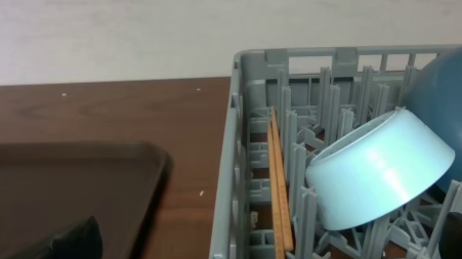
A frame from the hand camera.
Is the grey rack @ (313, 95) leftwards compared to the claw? no
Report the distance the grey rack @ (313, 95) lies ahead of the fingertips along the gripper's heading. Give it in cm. 37.8 centimeters
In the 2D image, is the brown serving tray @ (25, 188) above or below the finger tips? above
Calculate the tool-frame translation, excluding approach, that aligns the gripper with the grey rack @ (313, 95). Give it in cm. 5.8 centimeters to the right, 9.3 centimeters down
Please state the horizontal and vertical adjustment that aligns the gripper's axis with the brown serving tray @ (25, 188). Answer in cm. 26.8 centimeters to the left, 14.3 centimeters down
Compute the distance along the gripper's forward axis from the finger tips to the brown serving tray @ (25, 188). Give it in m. 0.220 meters
